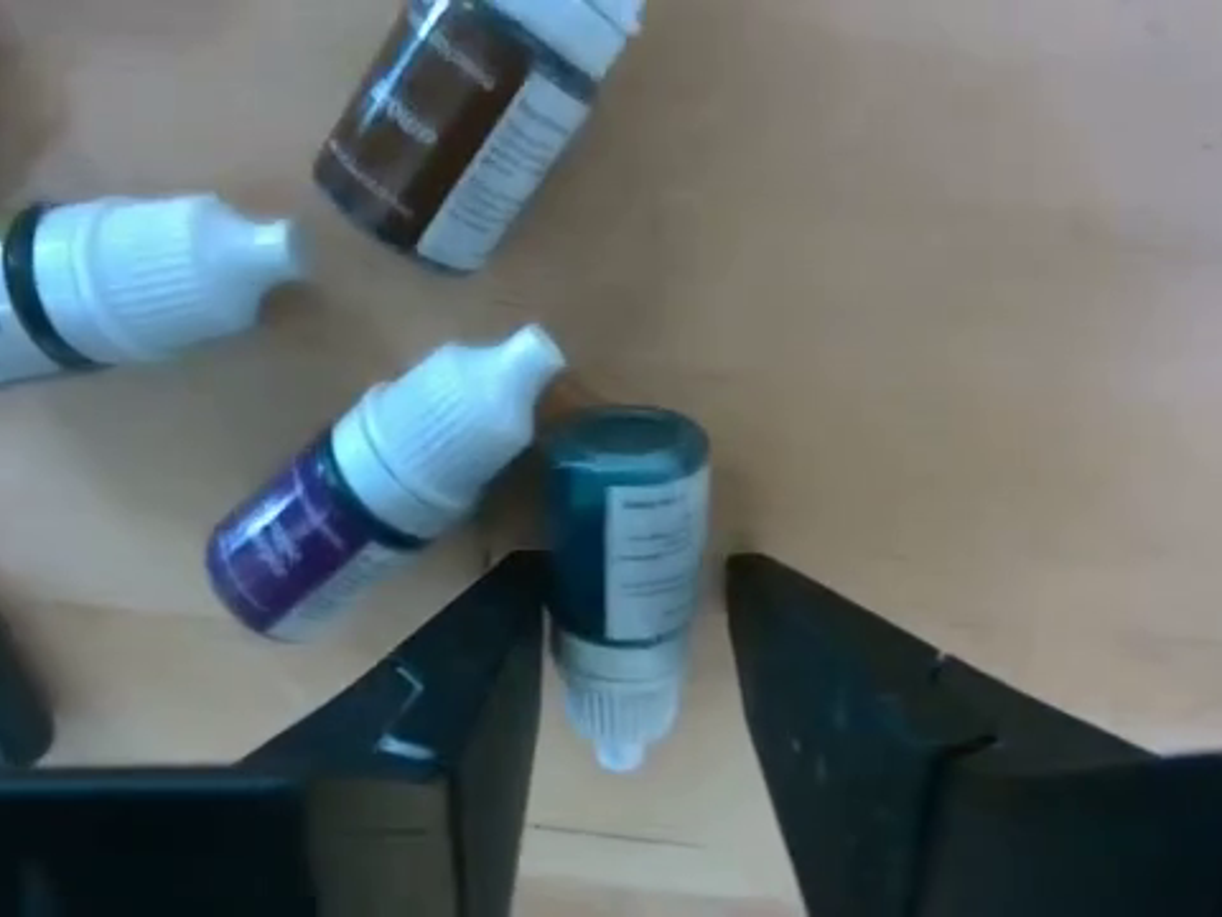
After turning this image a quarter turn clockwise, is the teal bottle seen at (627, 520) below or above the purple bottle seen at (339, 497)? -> below
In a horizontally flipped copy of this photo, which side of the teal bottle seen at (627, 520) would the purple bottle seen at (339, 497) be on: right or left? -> right
